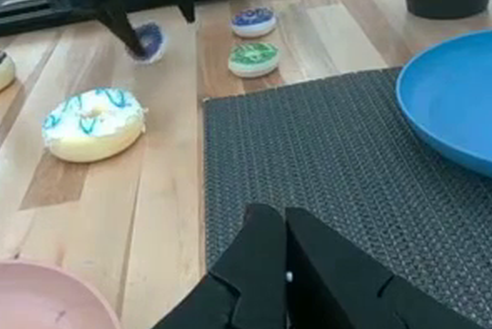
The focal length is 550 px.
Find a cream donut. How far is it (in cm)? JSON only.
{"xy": [92, 124], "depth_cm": 42.7}
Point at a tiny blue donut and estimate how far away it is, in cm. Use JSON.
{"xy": [256, 20], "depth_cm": 58.8}
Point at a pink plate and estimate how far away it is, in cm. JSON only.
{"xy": [7, 303], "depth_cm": 30.2}
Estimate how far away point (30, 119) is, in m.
0.518
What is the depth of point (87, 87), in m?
0.562
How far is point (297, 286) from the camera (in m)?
0.088
